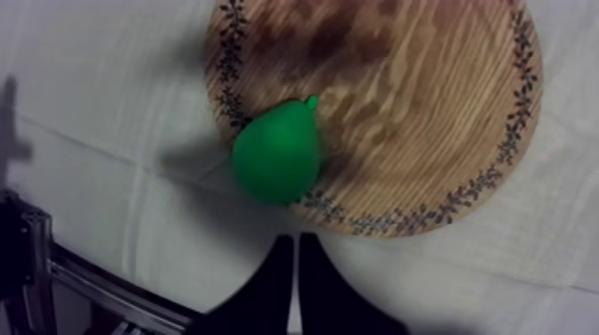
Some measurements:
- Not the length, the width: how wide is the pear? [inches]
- 2.6 in
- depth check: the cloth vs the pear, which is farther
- the cloth
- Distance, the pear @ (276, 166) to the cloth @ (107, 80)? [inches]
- 7.9 in
